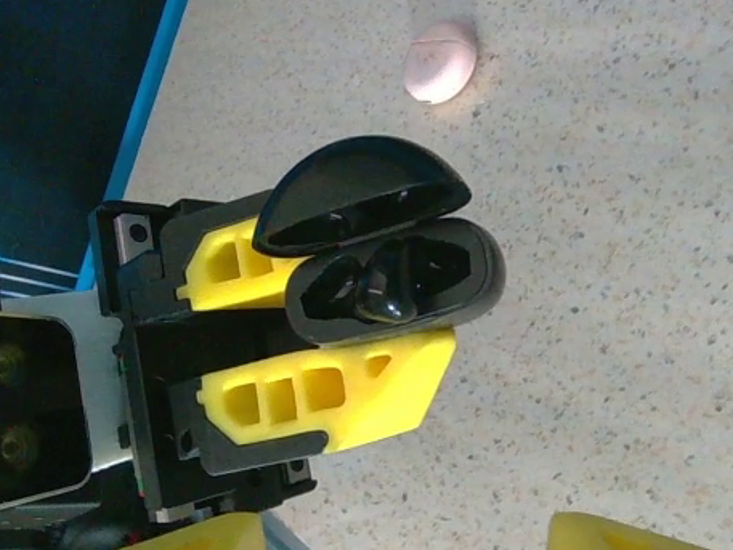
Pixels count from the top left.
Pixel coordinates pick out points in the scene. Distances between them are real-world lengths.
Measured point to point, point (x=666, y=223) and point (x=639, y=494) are 4.6 inches apart.
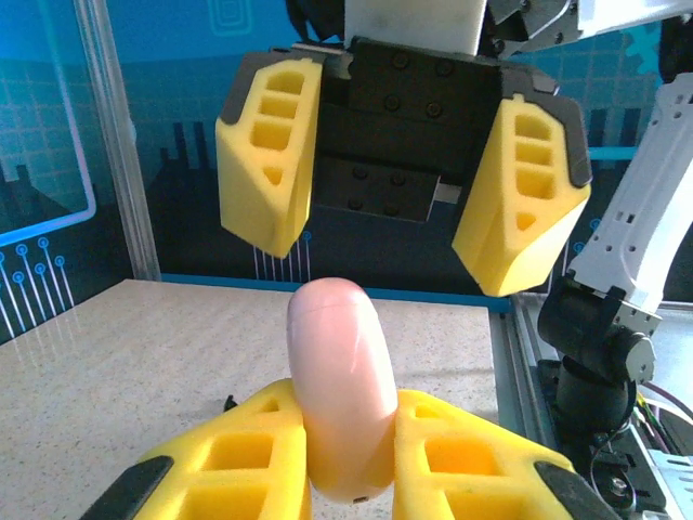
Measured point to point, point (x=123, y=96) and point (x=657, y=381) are 37.5 inches apart.
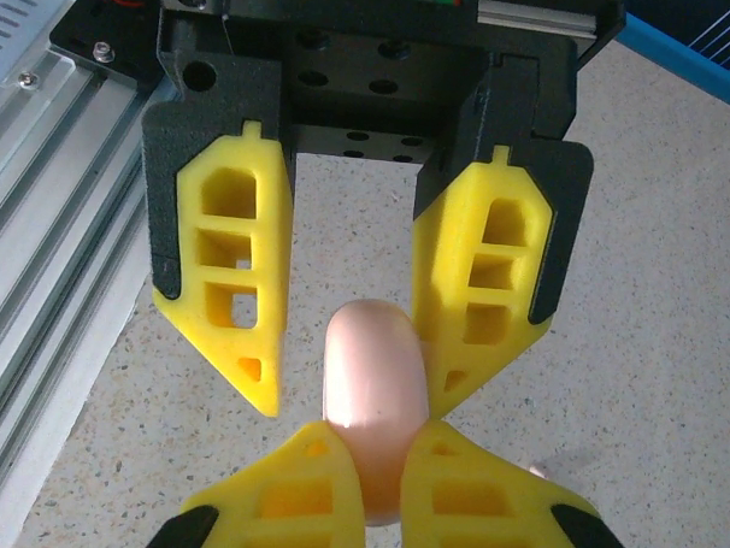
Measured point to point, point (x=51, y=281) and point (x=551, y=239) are 11.2 inches apart.
